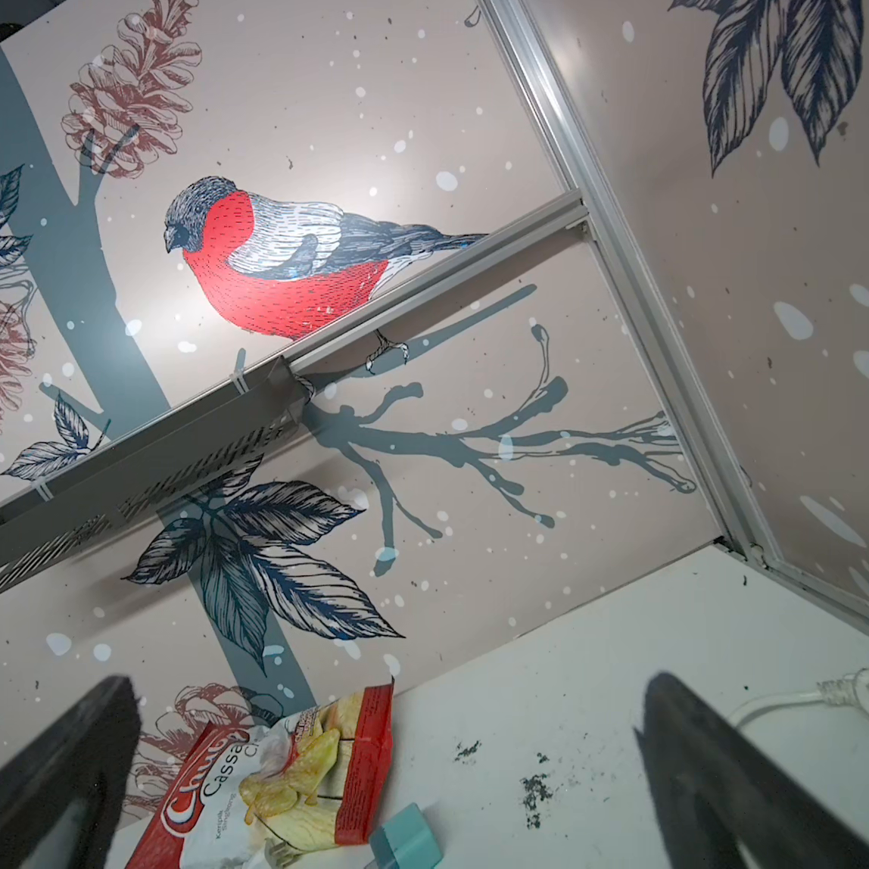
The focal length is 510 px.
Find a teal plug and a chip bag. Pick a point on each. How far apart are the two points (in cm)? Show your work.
Teal plug: pixel (409, 833), depth ~ 39.5 cm
Chip bag: pixel (272, 795), depth ~ 50.4 cm
Offset across the image ~ 14.0 cm
Depth offset = 50.4 - 39.5 = 10.9 cm
Distance = sqrt(offset across the image**2 + depth offset**2) = sqrt(14.0**2 + 10.9**2) = 17.7 cm
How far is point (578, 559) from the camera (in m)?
0.65
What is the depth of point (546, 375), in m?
0.64
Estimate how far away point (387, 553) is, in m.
0.67
